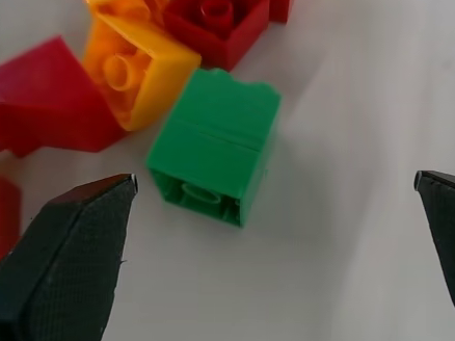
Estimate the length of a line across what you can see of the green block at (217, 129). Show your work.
Physical size ≈ 4.8 cm
Endpoints: (190, 208), (235, 80)
Size in the image = sqrt((235 - 190)^2 + (208 - 80)^2) = 136 px
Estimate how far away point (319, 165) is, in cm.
15.7
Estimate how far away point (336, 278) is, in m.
0.139
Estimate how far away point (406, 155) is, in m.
0.159
